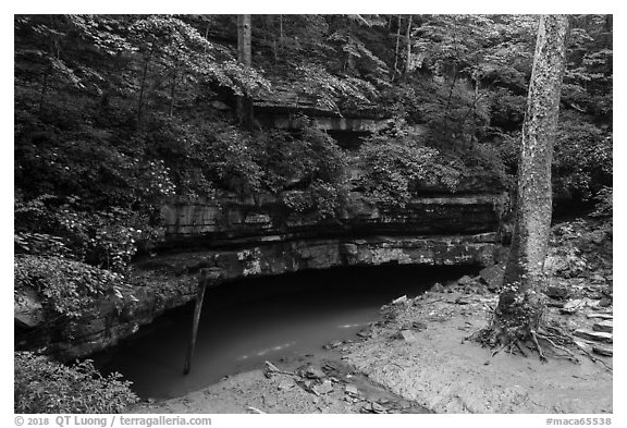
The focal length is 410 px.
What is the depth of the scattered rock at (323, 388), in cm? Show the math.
Endpoints: (313, 391), (332, 382)
Physical span ≈ 37.7 cm
Span in pixels = √((332 - 313)² + (391 - 382)²) = 21 px
Distance from the camera = focal length × physical span / span in pixels = 410 × 37.7 / 21 = 736.0 cm
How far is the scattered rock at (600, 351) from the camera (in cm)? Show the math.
Endpoints: (591, 349), (612, 352)
Physical span ≈ 38.8 cm
Span in pixels = √((612 - 591)² + (352 - 349)²) = 21 px
Distance from the camera = focal length × physical span / span in pixels = 410 × 38.8 / 21 = 757.5 cm
